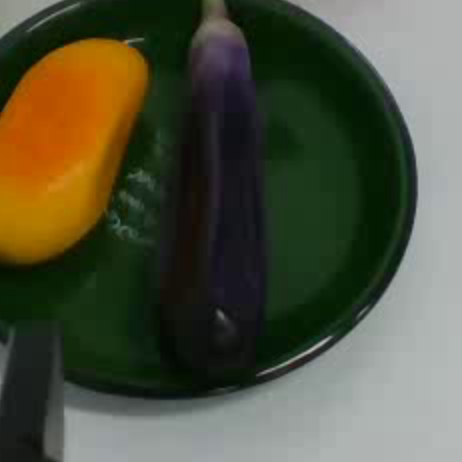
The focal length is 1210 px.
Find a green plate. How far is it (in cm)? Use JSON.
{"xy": [341, 159], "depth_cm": 57.5}
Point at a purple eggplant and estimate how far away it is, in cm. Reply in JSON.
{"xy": [219, 189], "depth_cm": 52.5}
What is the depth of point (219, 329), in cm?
49.3
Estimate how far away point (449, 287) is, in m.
0.547
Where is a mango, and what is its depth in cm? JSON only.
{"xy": [63, 147], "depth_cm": 53.5}
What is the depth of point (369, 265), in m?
0.530
